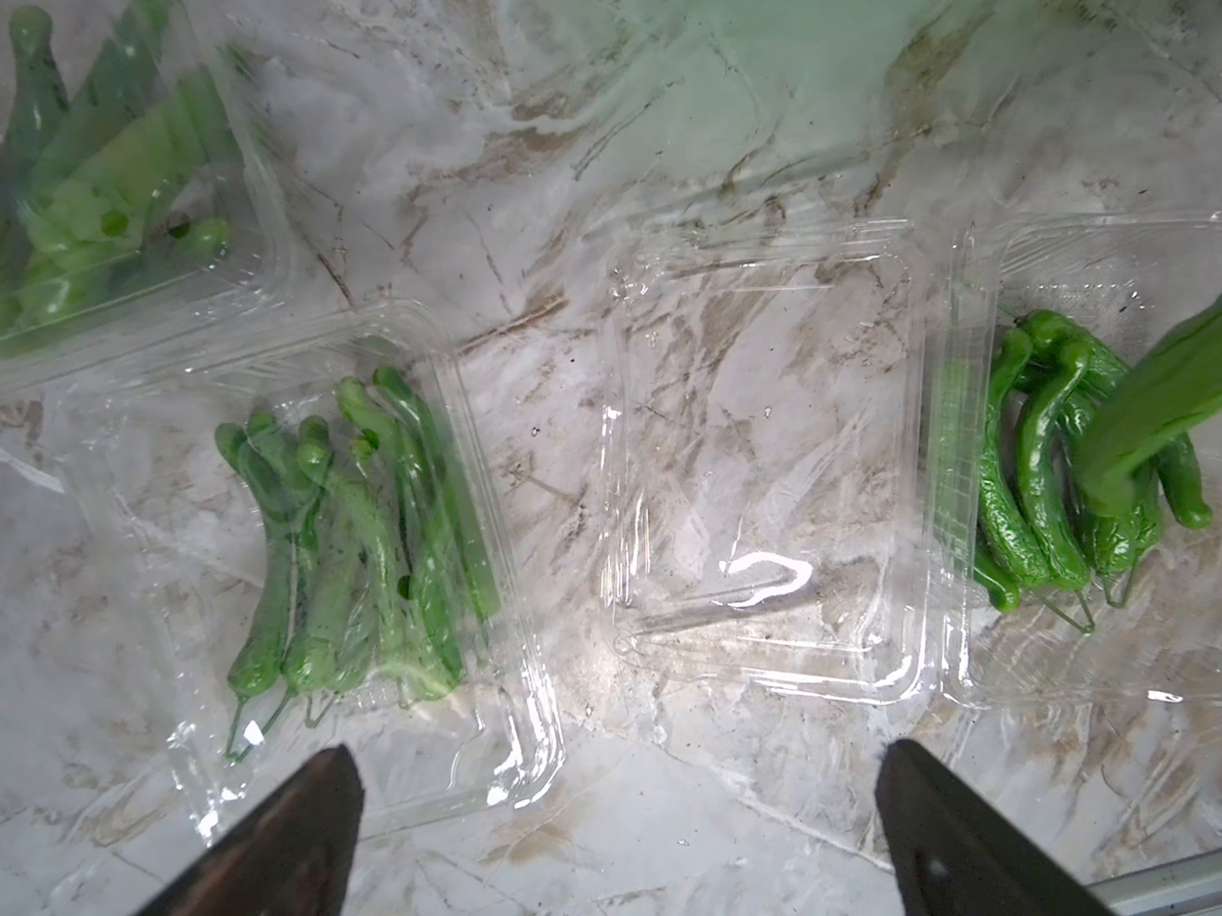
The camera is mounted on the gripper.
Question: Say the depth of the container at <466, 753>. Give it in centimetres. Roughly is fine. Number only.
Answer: 27

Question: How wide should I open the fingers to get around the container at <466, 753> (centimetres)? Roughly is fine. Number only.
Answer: 17

